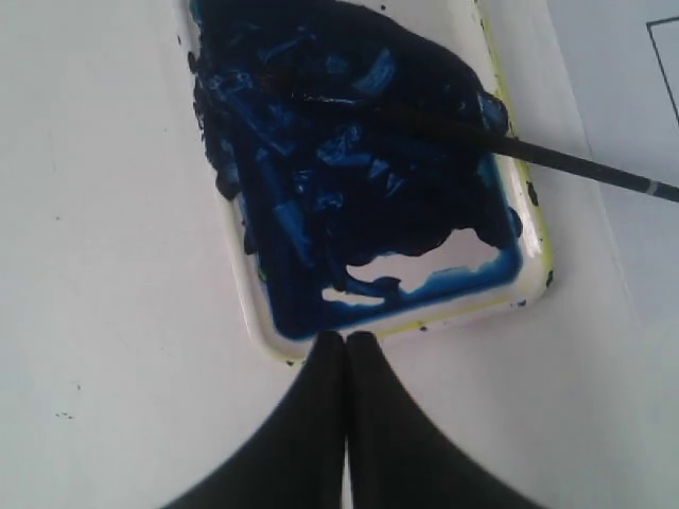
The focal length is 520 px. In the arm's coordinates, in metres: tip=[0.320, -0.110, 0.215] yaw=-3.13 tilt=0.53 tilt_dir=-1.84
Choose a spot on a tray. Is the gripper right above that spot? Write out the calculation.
Tray: pixel (246, 308)
Spot straight below the gripper: (288, 331)
Gap right in the picture ≈ -0.025 m
Gap up in the picture ≈ 0.013 m
Picture right, in the arm's axes = (cos(yaw), sin(yaw)) = (cos(-3.13), sin(-3.13)) = (-1.000, -0.012)
Picture up, in the arm's axes = (-sin(yaw), cos(yaw)) = (0.012, -1.000)
Move = gap right × picture right + gap up × picture up = -0.025 × (-1.000, -0.012) + 0.013 × (0.012, -1.000) = (0.025, -0.013) m
Target = tip + move = (0.320, -0.110) + (0.025, -0.013) = (0.345, -0.123) m
Length of the move = √(0.025² + (-0.013)²) = 0.028 m
Lined up (within 0.02 m)? 0.028 ≥ 0.02, so no
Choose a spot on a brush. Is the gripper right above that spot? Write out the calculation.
Brush: pixel (573, 163)
Spot straight below the gripper: (288, 331)
Gap right in the picture ≈ 0.176 m
Gap up in the picture ≈ 0.106 m
Picture right, in the arm's axes = (cos(yaw), sin(yaw)) = (cos(-3.13), sin(-3.13)) = (-1.000, -0.012)
Picture up, in the arm's axes = (-sin(yaw), cos(yaw)) = (0.012, -1.000)
Move = gap right × picture right + gap up × picture up = 0.176 × (-1.000, -0.012) + 0.106 × (0.012, -1.000) = (-0.175, -0.108) m
Target = tip + move = (0.320, -0.110) + (-0.175, -0.108) = (0.145, -0.218) m
Length of the move = √((-0.175)² + (-0.108)²) = 0.206 m
Lined up (within 0.02 m)? 0.206 ≥ 0.02, so no
